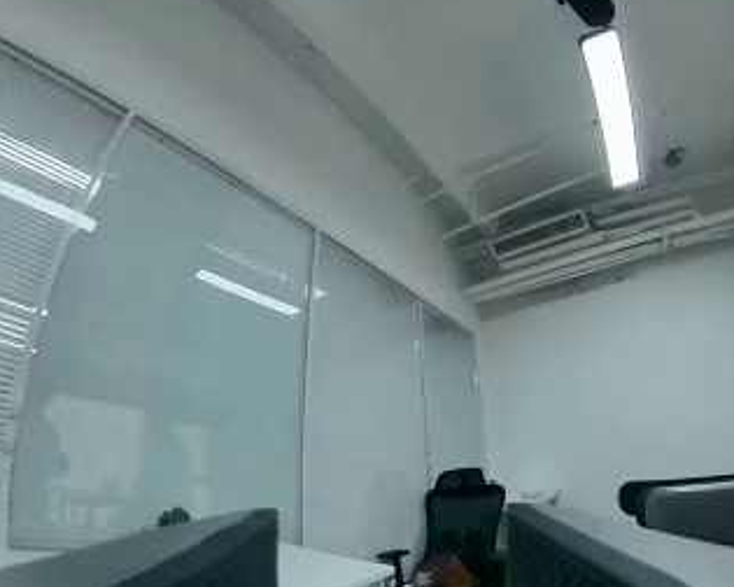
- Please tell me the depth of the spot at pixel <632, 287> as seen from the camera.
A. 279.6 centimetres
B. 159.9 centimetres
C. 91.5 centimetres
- A.
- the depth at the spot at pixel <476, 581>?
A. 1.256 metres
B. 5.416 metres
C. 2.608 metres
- A.
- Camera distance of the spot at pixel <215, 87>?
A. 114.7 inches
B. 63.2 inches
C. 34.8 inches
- B.
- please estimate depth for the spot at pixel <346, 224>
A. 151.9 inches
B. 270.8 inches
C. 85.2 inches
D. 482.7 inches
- C.
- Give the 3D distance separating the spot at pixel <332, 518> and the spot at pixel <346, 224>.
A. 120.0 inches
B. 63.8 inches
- B.
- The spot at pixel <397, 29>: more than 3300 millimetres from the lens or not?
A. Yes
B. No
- B.
